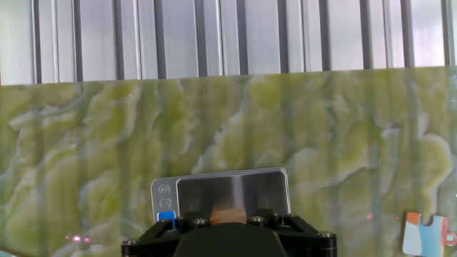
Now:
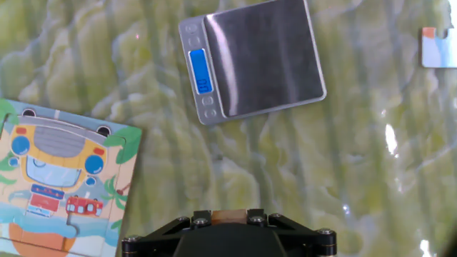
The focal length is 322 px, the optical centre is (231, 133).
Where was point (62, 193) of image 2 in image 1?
out of view
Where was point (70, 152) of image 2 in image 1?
out of view
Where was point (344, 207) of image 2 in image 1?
out of view
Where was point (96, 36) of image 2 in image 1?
[65, 180]
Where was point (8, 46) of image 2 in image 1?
out of view
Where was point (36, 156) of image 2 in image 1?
out of view
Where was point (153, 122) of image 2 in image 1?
out of view
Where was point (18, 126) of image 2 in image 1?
out of view
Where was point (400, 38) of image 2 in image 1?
[382, 220]
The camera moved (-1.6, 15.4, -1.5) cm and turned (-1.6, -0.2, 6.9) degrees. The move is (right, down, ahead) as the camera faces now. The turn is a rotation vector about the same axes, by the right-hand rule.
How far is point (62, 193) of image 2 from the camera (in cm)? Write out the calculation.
In image 1: out of view, so can't triangulate
Depth ≈ 32.5 cm
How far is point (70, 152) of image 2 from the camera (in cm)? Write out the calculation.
In image 1: out of view, so can't triangulate
Depth ≈ 32.5 cm
